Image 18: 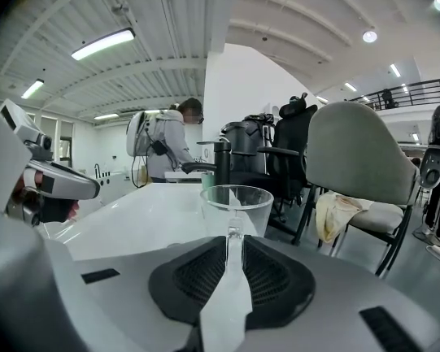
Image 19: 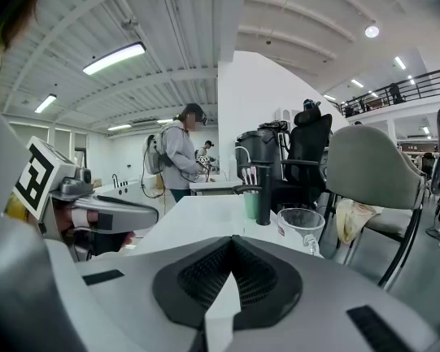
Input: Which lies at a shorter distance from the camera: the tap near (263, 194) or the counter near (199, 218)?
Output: The tap
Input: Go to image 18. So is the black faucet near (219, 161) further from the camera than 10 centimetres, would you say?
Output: Yes
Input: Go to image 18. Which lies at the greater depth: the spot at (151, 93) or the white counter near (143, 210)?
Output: The spot at (151, 93)
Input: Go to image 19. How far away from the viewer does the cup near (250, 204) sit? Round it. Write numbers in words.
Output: Thirty-eight centimetres
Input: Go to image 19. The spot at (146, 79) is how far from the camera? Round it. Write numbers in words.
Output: Two hundred three centimetres
